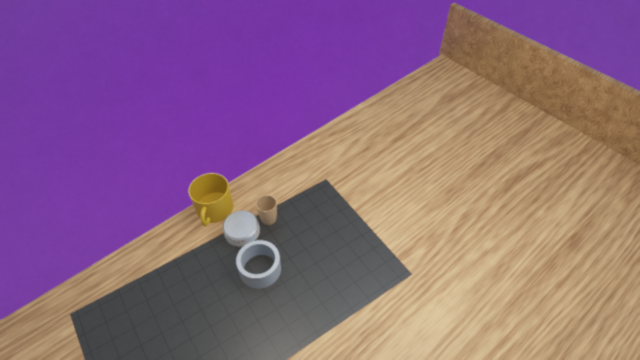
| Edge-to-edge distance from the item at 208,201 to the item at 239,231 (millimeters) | 18 mm |
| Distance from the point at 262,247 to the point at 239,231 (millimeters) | 71 mm |
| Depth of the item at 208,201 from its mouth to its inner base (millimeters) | 73 mm |
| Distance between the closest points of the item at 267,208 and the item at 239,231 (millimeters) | 7 mm |
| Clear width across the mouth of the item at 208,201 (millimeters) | 90 mm |
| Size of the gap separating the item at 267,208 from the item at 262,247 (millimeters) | 68 mm |
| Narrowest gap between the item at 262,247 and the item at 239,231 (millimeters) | 23 mm |
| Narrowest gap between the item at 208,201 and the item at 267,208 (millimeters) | 72 mm |
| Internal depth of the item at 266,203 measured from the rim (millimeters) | 61 mm |
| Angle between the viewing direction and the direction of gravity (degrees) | 40 degrees |
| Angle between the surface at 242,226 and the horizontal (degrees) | 0 degrees |
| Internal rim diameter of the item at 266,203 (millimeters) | 46 mm |
